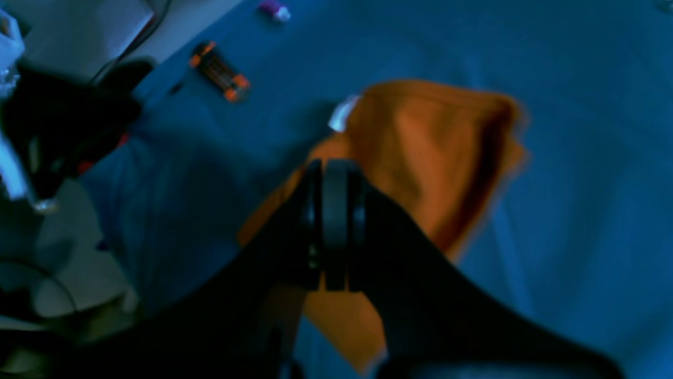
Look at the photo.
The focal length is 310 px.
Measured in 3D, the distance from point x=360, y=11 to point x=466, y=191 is 22.0 centimeters.
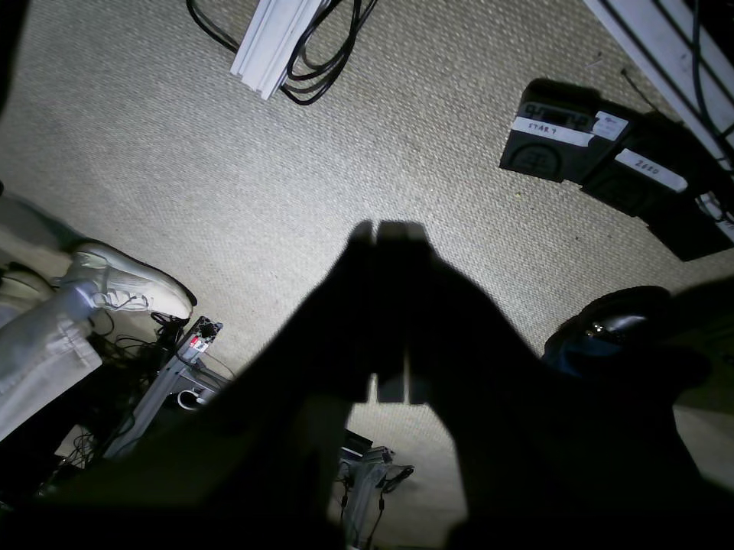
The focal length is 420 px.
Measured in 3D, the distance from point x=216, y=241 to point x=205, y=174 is 20.3 centimeters.
